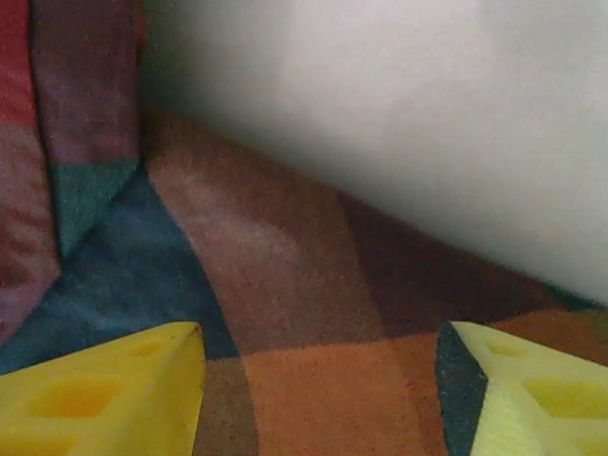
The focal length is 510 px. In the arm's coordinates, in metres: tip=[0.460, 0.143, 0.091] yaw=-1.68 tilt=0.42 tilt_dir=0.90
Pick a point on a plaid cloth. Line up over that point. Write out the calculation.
Plaid cloth: at (171, 249)
Where the gripper would land: (386, 248)
Gap right in the picture ≈ -0.065 m
Gap up in the picture ≈ -0.008 m
Picture right, in the arm's axes = (cos(yaw), sin(yaw)) = (cos(-1.68), sin(-1.68)) = (-0.109, -0.994)
Picture up, in the arm's axes = (-sin(yaw), cos(yaw)) = (0.994, -0.109)
Move = gap right × picture right + gap up × picture up = -0.065 × (-0.109, -0.994) + (-0.008) × (0.994, -0.109) = (-0.001, 0.065) m
New position = tip + move = (0.460, 0.143) + (-0.001, 0.065) = (0.459, 0.208) m
Length of the move = √((-0.001)² + 0.065²) = 0.065 m
Already lined up (within 0.02 m)? 0.065 ≥ 0.02, so no
